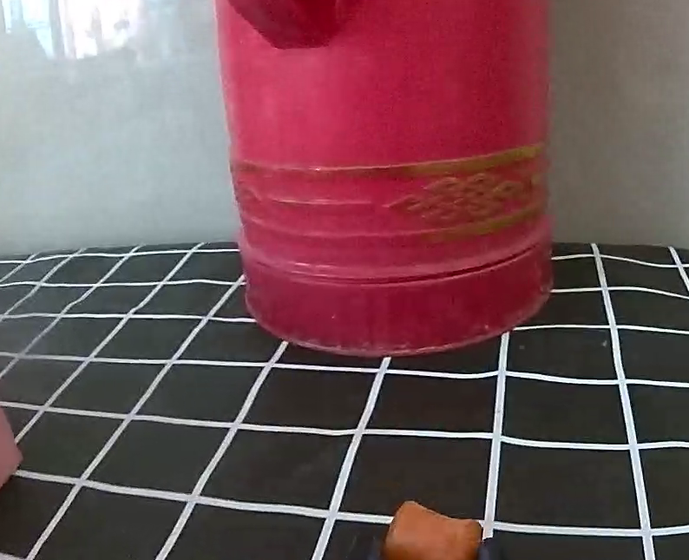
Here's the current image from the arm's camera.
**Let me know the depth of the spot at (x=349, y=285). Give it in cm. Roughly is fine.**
About 25 cm

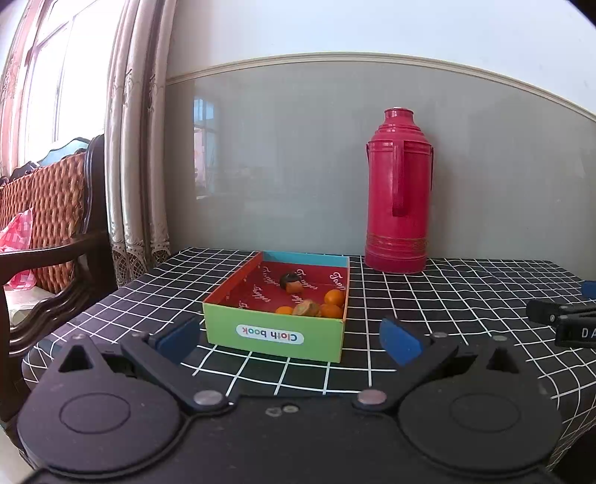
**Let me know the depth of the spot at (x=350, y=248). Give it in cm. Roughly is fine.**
About 72 cm

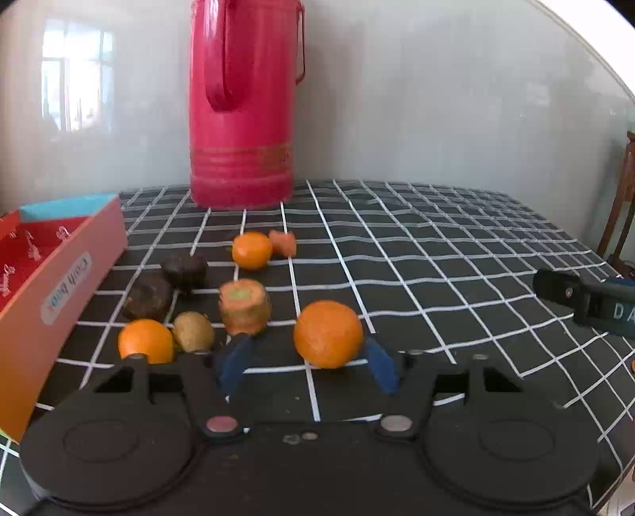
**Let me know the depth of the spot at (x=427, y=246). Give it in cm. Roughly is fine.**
About 30 cm

